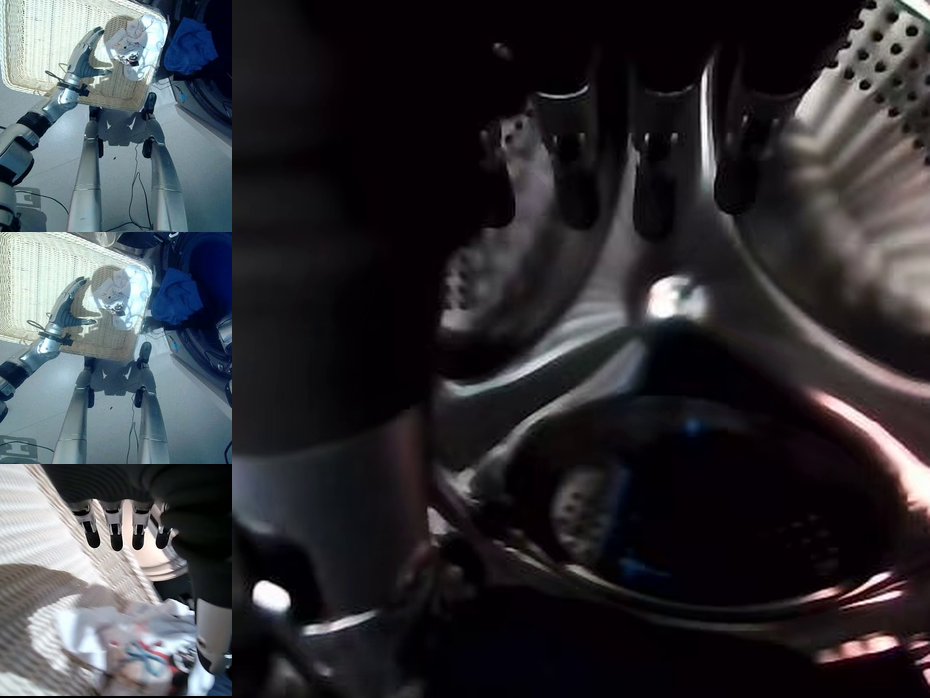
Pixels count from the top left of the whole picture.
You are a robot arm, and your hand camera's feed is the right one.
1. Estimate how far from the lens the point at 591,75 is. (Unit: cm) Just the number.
10.2
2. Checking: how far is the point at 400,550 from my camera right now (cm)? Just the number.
9.9
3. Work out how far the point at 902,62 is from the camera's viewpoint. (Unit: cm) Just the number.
35.6
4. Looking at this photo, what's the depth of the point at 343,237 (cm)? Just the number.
5.9
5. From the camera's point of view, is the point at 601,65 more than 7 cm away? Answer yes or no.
Yes
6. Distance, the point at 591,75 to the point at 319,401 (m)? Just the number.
0.074
